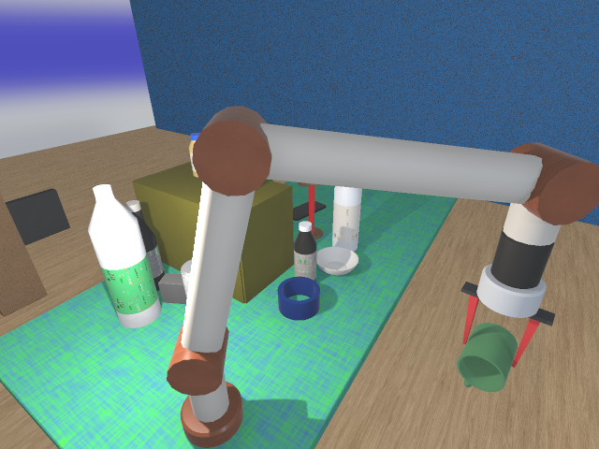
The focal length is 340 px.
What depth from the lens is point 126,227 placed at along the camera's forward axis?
0.64m

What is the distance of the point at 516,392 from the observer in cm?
126.2

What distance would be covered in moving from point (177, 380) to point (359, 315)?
1.413ft

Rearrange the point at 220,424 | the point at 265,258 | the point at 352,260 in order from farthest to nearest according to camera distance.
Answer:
the point at 352,260 > the point at 265,258 > the point at 220,424

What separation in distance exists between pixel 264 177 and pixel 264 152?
24 mm

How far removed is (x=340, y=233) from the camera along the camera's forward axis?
3.158 feet

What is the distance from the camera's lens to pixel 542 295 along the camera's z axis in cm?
43.3

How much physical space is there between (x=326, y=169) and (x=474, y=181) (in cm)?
15.9

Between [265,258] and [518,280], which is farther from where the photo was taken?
[265,258]

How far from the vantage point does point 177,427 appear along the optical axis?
0.54 m

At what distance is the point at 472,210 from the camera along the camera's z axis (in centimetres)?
263.0

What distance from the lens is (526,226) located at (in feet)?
1.31

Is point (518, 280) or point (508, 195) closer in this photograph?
point (508, 195)

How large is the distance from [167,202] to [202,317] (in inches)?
18.79

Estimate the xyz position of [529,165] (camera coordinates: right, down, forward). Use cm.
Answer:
(24.7, -6.4, 36.3)

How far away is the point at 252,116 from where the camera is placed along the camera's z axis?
1.119 ft

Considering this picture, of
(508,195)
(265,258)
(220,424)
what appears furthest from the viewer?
(265,258)

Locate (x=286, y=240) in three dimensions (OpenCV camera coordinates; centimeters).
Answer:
(-3.3, 4.2, 87.6)

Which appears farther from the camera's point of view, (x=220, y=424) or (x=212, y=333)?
(x=220, y=424)

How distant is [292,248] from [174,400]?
0.45 metres

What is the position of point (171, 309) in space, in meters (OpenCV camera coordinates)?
(-0.297, 0.197, 0.786)

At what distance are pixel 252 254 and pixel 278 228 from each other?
101 millimetres

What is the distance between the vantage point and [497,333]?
20.80 inches
